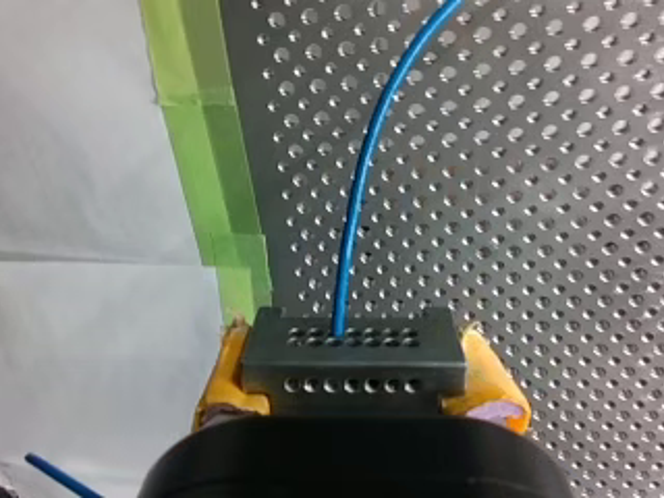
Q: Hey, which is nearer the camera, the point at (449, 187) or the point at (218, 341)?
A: The point at (449, 187)
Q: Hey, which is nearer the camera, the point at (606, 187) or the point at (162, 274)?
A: The point at (606, 187)
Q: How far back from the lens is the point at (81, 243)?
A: Roughly 0.477 m
